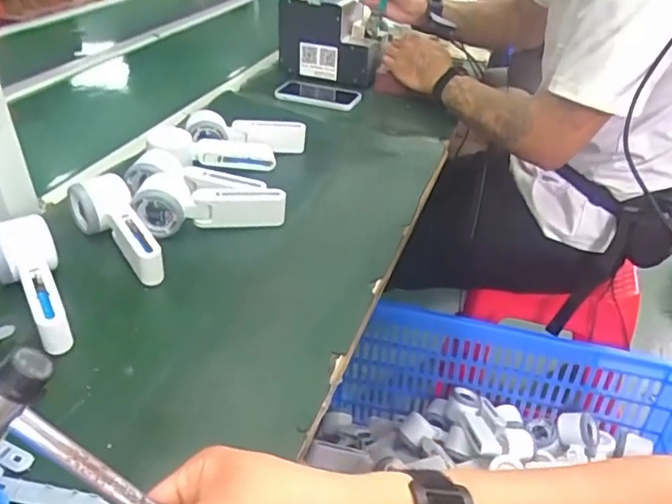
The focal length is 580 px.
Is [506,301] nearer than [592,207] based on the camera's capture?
No

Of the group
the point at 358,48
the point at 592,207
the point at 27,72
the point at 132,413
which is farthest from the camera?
the point at 27,72

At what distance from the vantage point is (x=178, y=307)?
0.563m

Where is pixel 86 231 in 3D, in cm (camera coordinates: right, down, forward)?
(-27.5, -2.3, 64.1)

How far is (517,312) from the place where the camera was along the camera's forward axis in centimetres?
107.7

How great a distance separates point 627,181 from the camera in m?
0.911

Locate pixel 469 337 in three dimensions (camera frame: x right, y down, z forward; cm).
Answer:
(24.2, 15.5, 105.9)

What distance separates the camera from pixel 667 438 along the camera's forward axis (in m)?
1.030

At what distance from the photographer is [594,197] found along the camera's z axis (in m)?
0.935

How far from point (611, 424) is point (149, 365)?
0.906m

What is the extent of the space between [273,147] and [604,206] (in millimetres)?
537

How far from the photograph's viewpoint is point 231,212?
0.660 metres

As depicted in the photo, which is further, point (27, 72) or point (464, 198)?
point (27, 72)

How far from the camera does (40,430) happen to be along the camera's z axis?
0.288 meters

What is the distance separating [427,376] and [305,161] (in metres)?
0.552

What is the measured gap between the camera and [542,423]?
1062 mm

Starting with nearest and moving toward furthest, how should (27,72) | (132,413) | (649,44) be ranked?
(132,413) < (649,44) < (27,72)

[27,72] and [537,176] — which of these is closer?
[537,176]

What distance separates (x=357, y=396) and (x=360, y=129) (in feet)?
1.952

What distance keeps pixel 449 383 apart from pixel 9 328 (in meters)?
0.826

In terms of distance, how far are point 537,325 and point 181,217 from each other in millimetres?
717

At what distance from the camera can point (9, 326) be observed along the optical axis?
52.4 centimetres

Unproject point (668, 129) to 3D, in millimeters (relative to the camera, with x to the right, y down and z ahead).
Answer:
(487, -180, 849)
